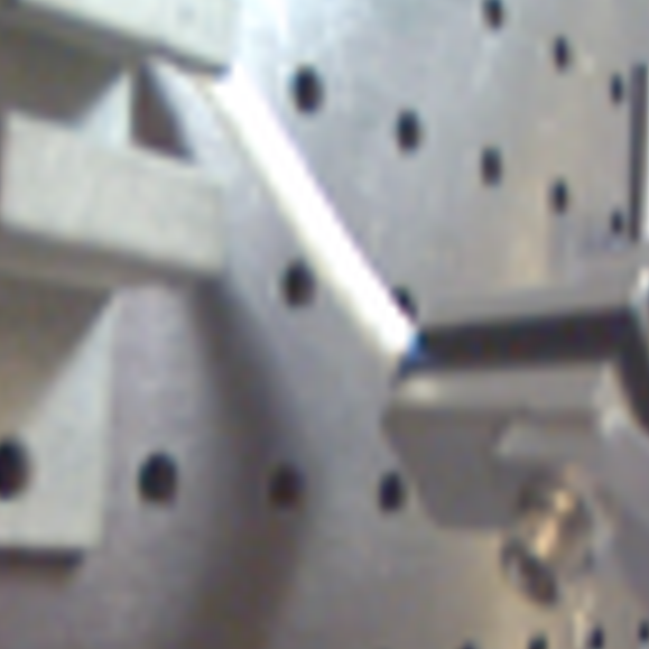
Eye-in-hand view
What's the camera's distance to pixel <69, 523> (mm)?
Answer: 124 millimeters
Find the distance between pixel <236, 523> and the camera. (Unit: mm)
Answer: 147 millimeters
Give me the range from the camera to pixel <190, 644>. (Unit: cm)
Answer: 14.1 centimeters
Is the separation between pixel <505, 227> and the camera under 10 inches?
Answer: Yes
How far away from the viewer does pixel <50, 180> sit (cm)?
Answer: 9.7 centimeters
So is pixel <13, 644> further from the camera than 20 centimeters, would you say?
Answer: No
